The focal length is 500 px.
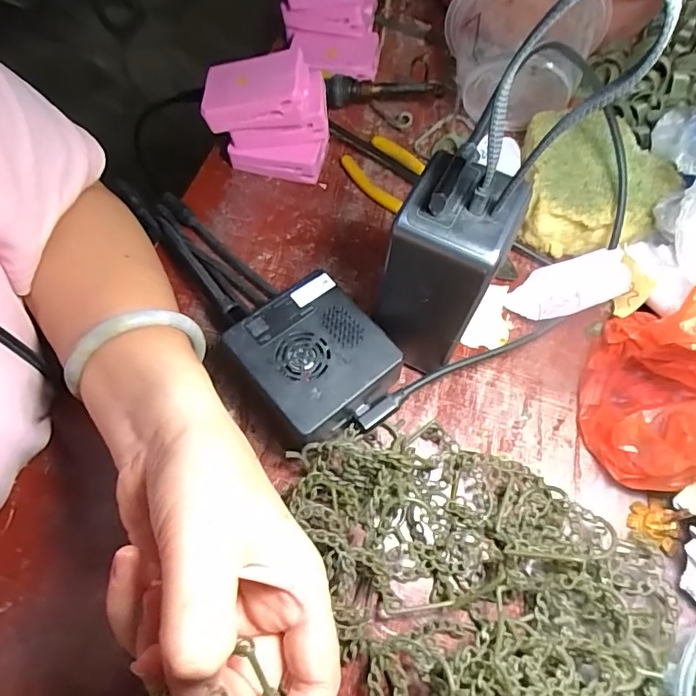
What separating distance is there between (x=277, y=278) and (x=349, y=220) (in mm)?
74

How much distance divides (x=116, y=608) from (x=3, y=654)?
0.13m

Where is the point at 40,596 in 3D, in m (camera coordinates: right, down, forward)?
(-0.163, 0.132, 0.268)

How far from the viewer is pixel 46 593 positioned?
0.27 m

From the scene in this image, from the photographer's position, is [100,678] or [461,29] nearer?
[100,678]

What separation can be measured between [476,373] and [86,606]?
261 millimetres

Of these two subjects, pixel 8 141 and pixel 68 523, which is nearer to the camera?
pixel 8 141

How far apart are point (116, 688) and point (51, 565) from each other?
72 millimetres

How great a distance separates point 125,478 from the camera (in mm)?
211

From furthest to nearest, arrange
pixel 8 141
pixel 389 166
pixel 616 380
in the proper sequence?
pixel 389 166
pixel 616 380
pixel 8 141

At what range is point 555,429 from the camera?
31.7cm

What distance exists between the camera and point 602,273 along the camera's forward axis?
320 millimetres

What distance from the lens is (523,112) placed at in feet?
1.32

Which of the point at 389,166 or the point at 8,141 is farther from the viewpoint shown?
the point at 389,166

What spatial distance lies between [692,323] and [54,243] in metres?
0.32

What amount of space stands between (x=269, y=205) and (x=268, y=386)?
17.4 centimetres

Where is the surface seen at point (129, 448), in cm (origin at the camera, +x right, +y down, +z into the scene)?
(-9.4, 4.3, 21.6)

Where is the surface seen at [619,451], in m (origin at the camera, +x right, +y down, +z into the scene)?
(0.150, 0.057, 0.280)

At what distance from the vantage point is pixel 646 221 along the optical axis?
342mm

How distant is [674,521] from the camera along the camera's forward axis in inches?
10.62

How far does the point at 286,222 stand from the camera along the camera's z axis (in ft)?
1.24

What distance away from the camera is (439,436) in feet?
1.00

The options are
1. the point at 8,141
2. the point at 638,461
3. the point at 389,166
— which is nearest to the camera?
the point at 8,141
